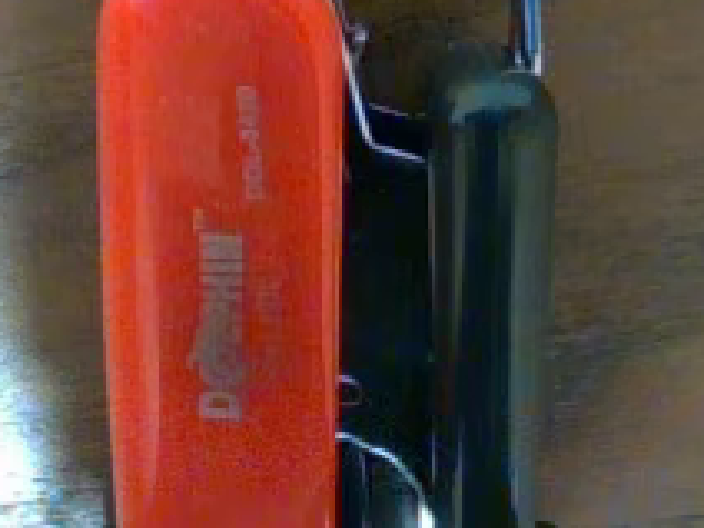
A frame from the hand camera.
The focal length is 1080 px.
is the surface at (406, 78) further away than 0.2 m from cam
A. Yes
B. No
B. No
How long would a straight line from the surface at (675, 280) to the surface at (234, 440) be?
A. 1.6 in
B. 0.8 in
A. 1.6 in
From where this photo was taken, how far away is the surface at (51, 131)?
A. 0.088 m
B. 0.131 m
A. 0.088 m
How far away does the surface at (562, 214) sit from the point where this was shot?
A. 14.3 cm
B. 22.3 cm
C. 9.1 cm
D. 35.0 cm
C. 9.1 cm
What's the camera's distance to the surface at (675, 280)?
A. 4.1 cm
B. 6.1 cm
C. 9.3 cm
C. 9.3 cm
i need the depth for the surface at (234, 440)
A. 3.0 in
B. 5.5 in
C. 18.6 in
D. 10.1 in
A. 3.0 in
